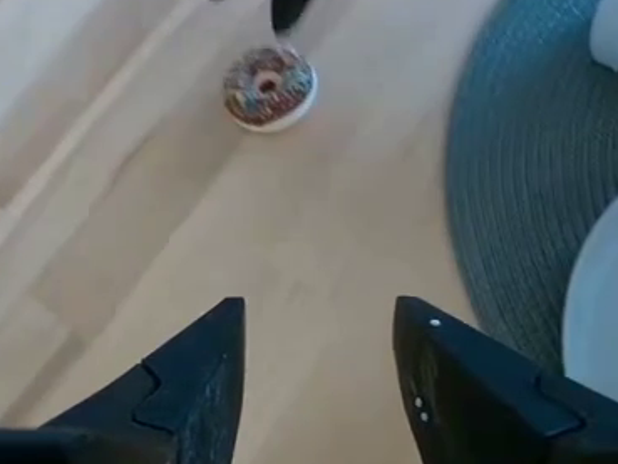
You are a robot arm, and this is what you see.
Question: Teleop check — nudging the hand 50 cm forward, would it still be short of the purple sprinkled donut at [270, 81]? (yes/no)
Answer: No

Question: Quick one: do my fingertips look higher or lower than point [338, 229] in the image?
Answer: Lower

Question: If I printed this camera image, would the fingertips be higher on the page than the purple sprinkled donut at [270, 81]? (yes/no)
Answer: No

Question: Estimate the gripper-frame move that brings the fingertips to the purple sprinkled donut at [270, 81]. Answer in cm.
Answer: Left 0.3 cm, up 3.1 cm and forward 19.7 cm

